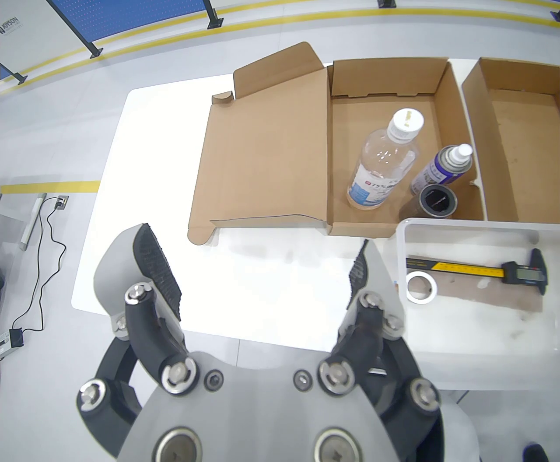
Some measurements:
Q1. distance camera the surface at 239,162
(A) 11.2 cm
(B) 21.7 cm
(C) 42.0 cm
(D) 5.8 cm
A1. (C) 42.0 cm

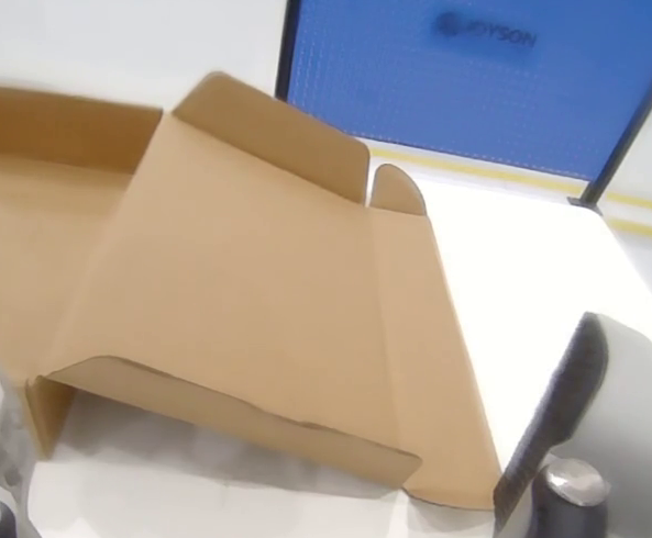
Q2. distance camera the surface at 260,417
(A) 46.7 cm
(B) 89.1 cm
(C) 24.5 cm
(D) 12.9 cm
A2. (C) 24.5 cm

